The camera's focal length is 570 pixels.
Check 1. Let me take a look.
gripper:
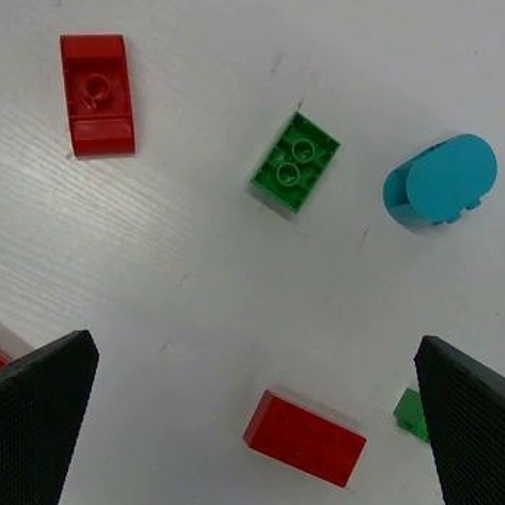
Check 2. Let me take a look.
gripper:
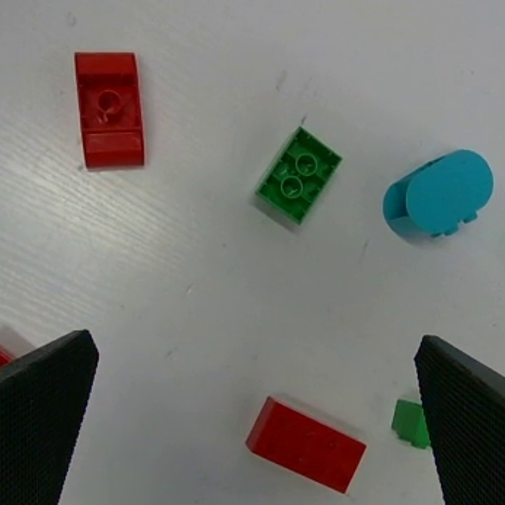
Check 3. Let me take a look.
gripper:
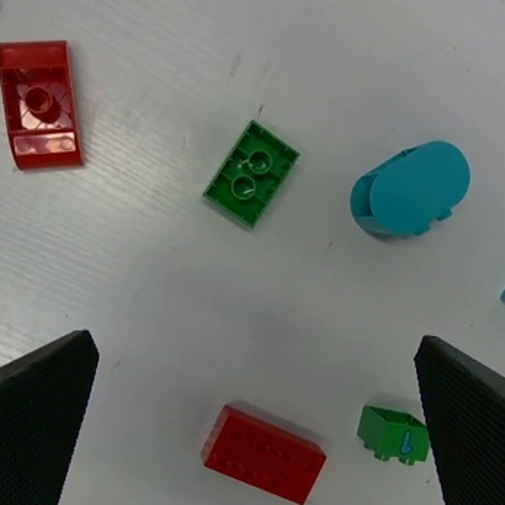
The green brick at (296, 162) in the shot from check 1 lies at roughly 31.3 centimetres from the camera.
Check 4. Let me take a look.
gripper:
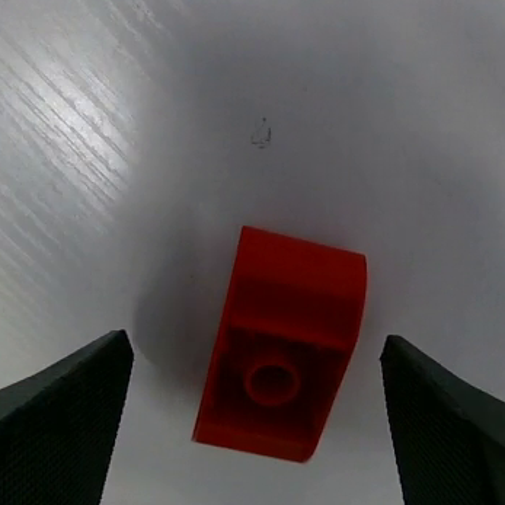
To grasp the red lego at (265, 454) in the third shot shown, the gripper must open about 3.2 centimetres.
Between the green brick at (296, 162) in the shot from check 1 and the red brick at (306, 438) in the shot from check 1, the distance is 15.4 centimetres.
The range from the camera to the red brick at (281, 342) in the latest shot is 13.7 centimetres.
